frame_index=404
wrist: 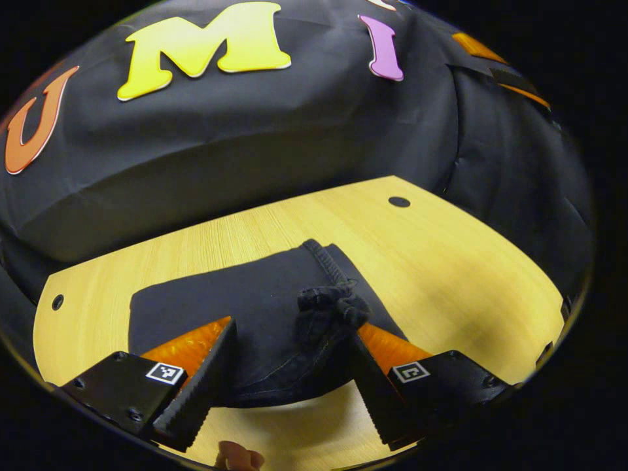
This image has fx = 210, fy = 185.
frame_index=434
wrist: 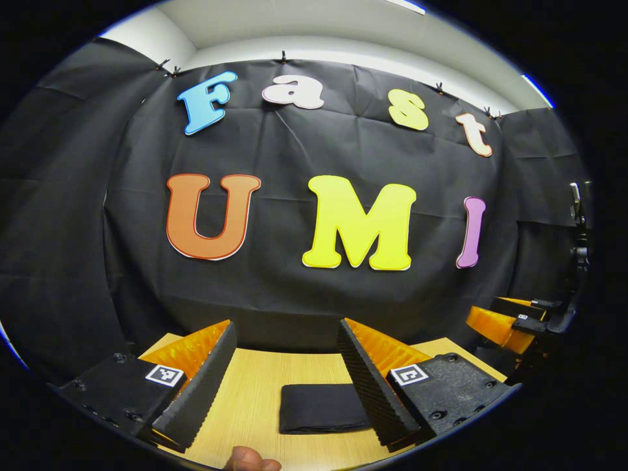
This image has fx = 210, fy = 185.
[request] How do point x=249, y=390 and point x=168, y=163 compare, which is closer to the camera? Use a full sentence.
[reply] Between point x=249, y=390 and point x=168, y=163, the one closer to the camera is point x=249, y=390.
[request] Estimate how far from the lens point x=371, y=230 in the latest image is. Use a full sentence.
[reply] The camera depth at point x=371, y=230 in the latest image is 53.1 centimetres.
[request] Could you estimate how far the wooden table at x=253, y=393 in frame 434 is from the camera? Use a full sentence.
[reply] The wooden table at x=253, y=393 in frame 434 appears at a camera distance of 38.1 centimetres.
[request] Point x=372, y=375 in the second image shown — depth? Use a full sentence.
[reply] The image puts point x=372, y=375 in the second image shown at a depth of 6.5 centimetres.
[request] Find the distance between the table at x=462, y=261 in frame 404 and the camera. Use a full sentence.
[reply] The z-distance from the camera to the table at x=462, y=261 in frame 404 is 27.3 centimetres.
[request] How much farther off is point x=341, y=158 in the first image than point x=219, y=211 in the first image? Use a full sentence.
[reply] Point x=341, y=158 in the first image is more remote from the camera than point x=219, y=211 in the first image by 6.0 centimetres.
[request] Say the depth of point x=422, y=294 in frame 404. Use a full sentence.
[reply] From where the picture was taken, point x=422, y=294 in frame 404 is about 23.0 centimetres away.
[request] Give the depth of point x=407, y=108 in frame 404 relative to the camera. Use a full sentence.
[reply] Along the camera's viewing axis, point x=407, y=108 in frame 404 is 40.0 centimetres out.
